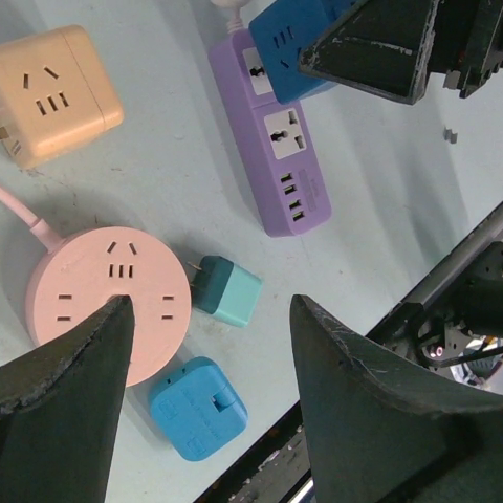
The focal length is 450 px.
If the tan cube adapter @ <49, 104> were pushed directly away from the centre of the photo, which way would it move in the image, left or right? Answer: left
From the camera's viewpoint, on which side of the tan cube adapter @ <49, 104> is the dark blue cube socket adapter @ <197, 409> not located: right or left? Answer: left
